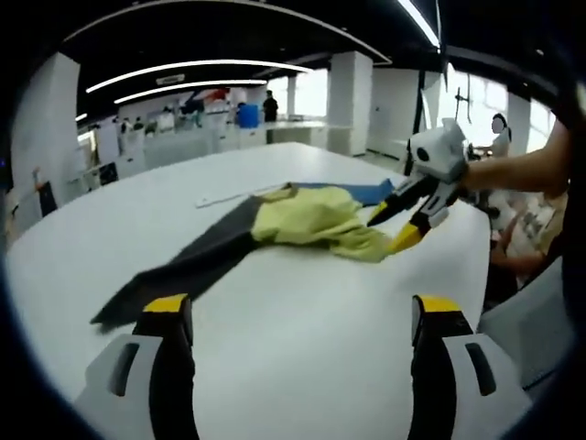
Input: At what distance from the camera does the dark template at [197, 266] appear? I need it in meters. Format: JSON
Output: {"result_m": 0.247}
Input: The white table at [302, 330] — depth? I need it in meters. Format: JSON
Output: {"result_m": 0.190}
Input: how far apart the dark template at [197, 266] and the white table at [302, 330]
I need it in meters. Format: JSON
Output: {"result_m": 0.172}
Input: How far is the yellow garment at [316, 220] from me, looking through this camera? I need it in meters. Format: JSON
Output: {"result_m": 0.301}
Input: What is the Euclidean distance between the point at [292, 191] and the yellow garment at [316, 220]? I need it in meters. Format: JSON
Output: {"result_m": 0.217}
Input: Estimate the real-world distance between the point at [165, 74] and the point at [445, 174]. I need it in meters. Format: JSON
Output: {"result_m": 6.637}
